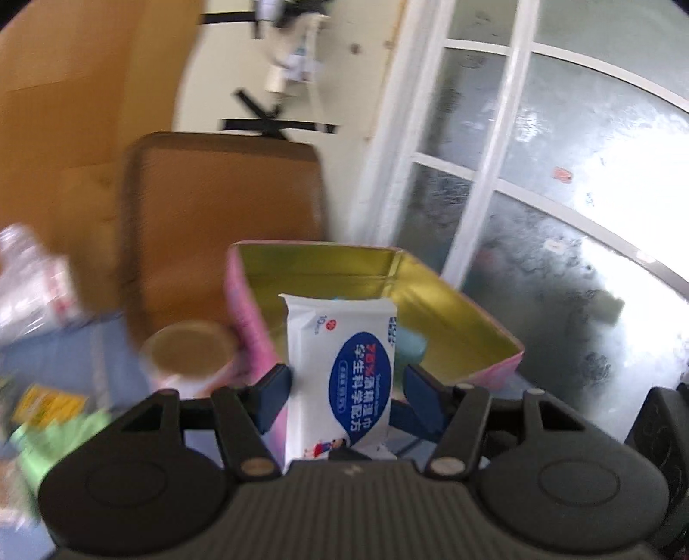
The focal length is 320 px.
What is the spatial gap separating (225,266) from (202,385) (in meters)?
0.263

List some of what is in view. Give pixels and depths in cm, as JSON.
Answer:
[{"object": "open pink tin", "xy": [474, 310], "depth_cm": 42.7}, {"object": "beige-lidded cup", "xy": [190, 353], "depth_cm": 25.2}]

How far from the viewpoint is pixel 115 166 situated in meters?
0.313

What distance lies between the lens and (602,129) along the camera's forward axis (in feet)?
1.078

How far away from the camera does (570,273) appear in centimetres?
42.6

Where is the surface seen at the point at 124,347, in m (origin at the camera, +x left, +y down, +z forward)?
(0.259, 0.060, 0.293)

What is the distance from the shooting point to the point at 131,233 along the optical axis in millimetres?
345

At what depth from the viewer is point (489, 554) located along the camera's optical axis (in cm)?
3.4

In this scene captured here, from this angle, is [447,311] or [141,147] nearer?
[141,147]

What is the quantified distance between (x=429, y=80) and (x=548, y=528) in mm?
707

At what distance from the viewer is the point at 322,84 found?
0.479m

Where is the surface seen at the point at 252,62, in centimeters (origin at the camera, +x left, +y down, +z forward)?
(15.0, -34.9, 37.2)

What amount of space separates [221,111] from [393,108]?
34.8cm

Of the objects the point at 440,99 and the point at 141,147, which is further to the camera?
the point at 440,99

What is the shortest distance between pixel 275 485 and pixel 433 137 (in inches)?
26.09

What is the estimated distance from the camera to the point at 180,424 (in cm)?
7.3

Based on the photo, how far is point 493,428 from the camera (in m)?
0.084

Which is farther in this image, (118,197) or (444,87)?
(444,87)
